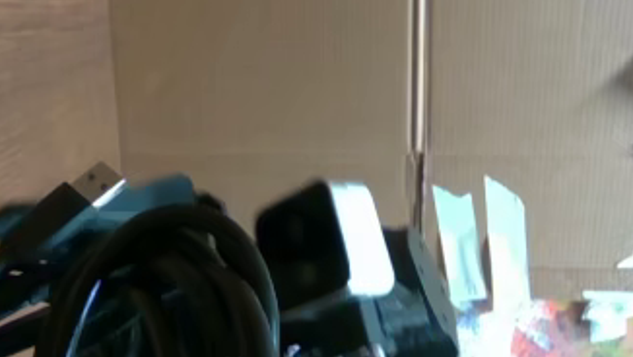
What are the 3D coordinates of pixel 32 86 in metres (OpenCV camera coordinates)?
(-0.316, -0.102, 0.675)

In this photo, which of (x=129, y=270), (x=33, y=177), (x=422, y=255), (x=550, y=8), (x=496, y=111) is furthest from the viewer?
(x=496, y=111)

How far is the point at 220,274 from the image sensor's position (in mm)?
107

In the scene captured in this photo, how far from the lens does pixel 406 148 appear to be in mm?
887

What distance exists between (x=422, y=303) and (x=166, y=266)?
207 millimetres

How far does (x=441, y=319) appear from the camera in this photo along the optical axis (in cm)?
30.7

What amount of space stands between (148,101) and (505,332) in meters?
0.634

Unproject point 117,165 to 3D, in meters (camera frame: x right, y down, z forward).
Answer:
(-0.298, -0.019, 0.922)

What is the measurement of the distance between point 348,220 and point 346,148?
2.195ft

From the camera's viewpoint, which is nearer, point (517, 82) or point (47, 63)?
point (47, 63)

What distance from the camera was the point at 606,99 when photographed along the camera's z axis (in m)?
0.841

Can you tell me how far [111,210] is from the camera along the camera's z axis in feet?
0.692

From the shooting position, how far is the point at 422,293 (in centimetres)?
29.9

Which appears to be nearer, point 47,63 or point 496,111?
point 47,63

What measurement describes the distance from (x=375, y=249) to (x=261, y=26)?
66.0 centimetres

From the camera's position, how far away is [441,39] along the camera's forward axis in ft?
2.722

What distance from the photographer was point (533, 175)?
2.904ft

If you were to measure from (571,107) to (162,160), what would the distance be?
0.572 meters

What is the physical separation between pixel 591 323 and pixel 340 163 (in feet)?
1.440

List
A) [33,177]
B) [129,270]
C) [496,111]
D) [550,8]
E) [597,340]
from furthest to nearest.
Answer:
[597,340] → [496,111] → [550,8] → [33,177] → [129,270]

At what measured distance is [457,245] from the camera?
0.932 m

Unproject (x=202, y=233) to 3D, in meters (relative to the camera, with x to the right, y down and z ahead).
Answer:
(-0.020, 0.010, 0.112)

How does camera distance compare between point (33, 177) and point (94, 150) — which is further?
point (94, 150)
